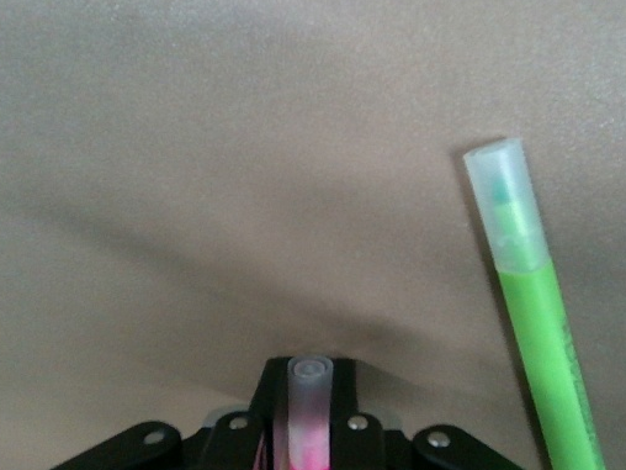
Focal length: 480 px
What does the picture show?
A black gripper holds a pink marker with a translucent cap above a plain greyish-beige surface, where a bright green marker lies to the right.
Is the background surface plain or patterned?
Plain, with soft shadows
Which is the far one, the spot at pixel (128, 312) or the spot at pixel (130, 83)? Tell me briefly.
The spot at pixel (128, 312) sits farther back.
